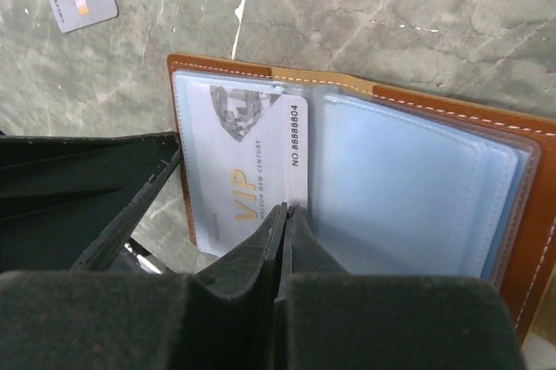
(1) Where along the depth axis is the credit card near (x=241, y=120), counting from the camera? A rough figure will do.
Solution: Approximately 140 mm
(2) How far left/right must the TCP travel to sit in line with the credit card near (x=241, y=120)? A rough figure will do.
Solution: 17 mm to the left
